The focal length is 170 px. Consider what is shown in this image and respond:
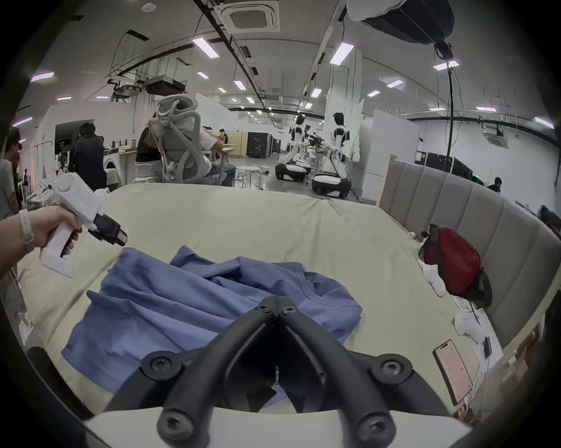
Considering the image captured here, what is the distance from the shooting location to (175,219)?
0.56m

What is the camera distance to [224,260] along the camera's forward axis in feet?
1.32

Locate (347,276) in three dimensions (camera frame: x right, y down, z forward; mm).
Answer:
(173, 135, 397)

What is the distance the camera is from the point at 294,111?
6.25 m

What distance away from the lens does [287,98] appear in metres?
6.07

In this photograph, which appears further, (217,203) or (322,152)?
(322,152)

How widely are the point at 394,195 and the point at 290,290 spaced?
0.90 metres

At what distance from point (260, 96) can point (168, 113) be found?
7189mm

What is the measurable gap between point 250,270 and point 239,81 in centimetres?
787.9

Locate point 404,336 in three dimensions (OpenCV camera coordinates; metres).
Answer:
(0.255, 0.233, 0.227)

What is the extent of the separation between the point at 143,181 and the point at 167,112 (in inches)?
33.00

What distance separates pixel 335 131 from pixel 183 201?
265.1 centimetres

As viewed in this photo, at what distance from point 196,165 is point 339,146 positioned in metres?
2.30

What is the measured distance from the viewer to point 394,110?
4.77 m

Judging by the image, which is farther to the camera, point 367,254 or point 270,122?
point 270,122

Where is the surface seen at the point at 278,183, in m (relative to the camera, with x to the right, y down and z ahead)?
(-0.048, -0.867, 3.424)

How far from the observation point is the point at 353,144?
296.2 cm

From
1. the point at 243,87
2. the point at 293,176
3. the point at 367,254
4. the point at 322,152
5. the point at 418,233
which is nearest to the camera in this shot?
the point at 367,254

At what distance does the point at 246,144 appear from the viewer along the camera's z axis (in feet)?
20.71

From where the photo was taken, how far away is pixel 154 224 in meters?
0.51

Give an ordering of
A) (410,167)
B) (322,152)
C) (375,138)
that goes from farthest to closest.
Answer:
(322,152) → (375,138) → (410,167)

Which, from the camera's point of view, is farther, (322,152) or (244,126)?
(244,126)

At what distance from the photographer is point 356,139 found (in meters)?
2.95
